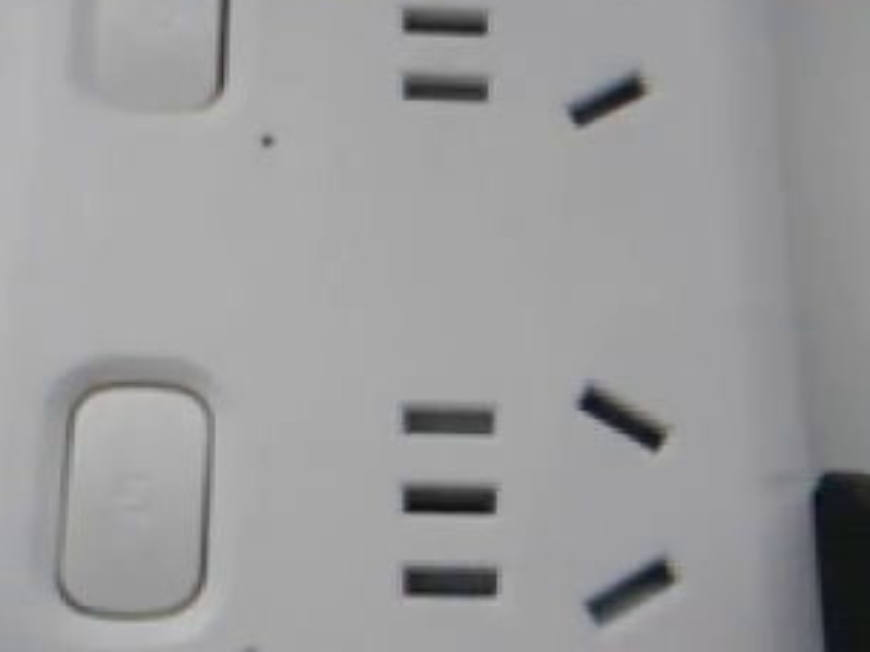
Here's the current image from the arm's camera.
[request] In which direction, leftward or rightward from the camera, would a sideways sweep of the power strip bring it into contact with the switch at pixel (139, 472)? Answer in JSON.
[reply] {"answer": "leftward"}
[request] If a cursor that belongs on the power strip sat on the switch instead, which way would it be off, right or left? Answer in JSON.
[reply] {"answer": "left"}
